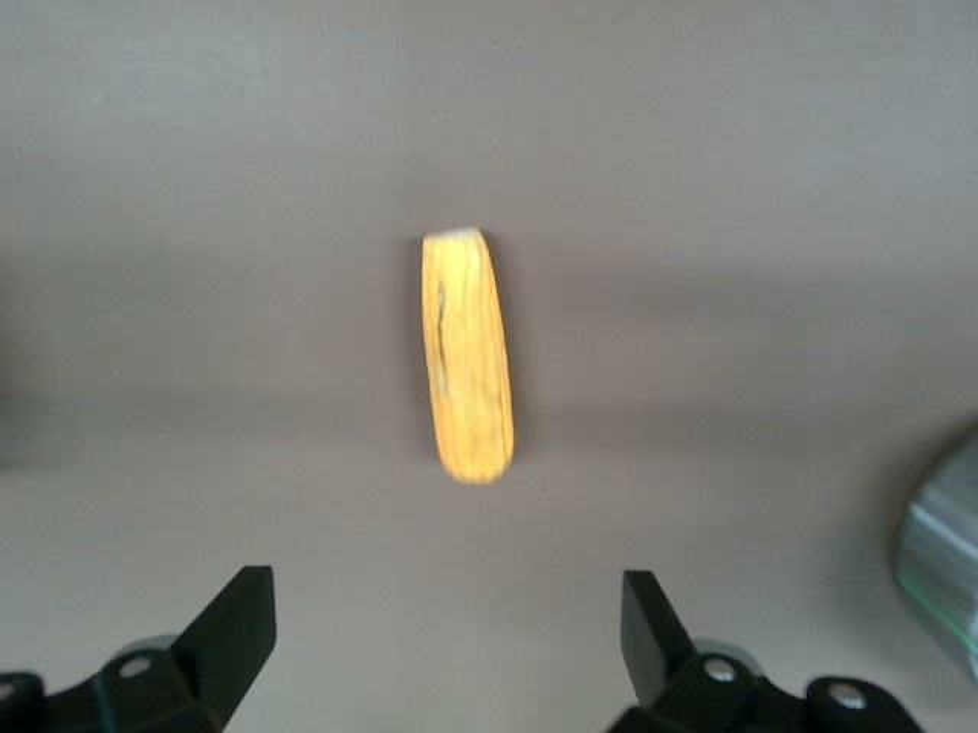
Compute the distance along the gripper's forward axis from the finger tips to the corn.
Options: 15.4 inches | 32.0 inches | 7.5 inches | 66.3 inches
7.5 inches
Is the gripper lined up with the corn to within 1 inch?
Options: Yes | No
No
